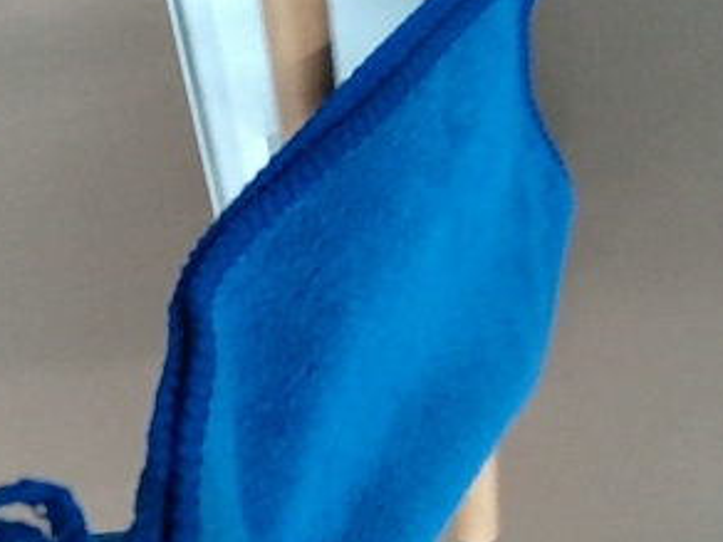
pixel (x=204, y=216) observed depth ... 374 millimetres
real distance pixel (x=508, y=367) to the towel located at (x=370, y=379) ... 63 millimetres
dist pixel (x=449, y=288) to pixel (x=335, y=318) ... 45 millimetres
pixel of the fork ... no fork in this image
